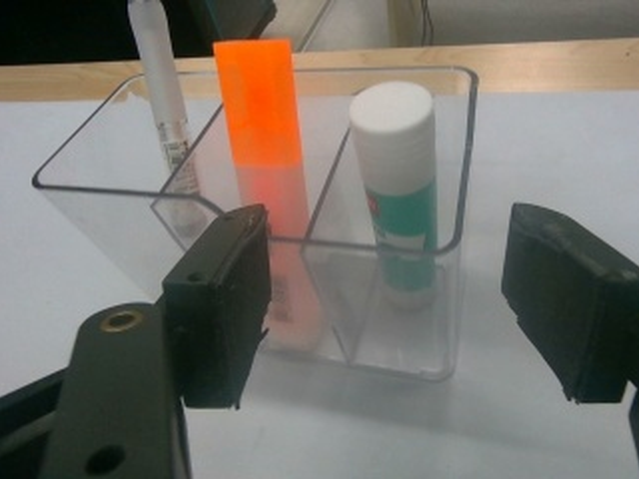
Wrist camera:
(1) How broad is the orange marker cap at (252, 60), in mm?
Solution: 23 mm
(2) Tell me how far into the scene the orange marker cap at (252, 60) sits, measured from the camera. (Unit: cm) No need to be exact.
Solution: 13 cm
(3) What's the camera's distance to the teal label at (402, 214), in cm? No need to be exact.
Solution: 15 cm
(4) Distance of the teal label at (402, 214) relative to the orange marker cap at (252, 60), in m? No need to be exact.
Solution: 0.07 m
